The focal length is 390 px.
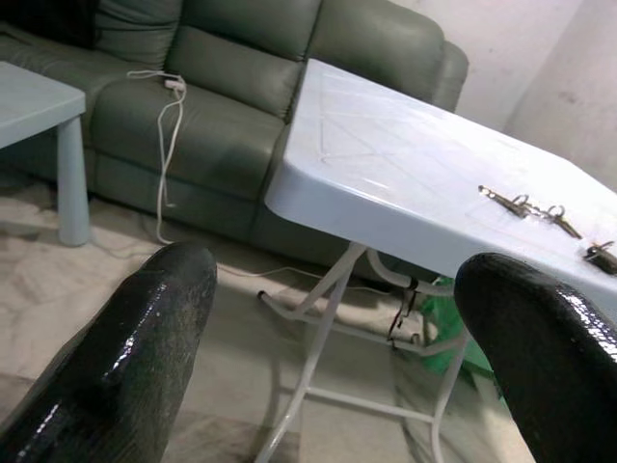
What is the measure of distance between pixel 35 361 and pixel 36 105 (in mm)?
546

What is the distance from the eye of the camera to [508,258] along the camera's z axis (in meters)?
0.09

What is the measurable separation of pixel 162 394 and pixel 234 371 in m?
0.96

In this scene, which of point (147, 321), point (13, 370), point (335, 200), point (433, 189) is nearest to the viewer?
point (147, 321)

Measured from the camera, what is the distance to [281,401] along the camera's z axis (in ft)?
3.08

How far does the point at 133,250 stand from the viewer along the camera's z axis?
1.18 m

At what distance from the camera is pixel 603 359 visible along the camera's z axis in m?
0.06

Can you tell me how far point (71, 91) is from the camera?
0.92 metres

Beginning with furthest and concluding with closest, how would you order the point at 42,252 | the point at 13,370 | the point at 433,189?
the point at 42,252 > the point at 13,370 > the point at 433,189

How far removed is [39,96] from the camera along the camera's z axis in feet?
2.79

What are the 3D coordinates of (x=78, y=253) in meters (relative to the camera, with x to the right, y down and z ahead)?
(-0.658, 0.069, 1.093)

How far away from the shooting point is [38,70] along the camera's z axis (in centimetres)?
102.4

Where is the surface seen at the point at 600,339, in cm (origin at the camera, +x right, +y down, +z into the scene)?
(4.6, 1.8, 6.2)

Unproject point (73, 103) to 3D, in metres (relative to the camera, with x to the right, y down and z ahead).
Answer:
(-0.553, -0.289, 0.900)

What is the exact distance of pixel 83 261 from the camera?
3.520 feet

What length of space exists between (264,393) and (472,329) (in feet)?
3.08

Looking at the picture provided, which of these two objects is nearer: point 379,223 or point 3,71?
point 379,223

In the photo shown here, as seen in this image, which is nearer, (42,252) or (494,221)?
(494,221)

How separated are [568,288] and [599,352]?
0.052ft

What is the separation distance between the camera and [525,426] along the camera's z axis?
76 mm

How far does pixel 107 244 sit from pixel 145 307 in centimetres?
124.1

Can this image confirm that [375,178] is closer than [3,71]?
Yes

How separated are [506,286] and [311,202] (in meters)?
0.22
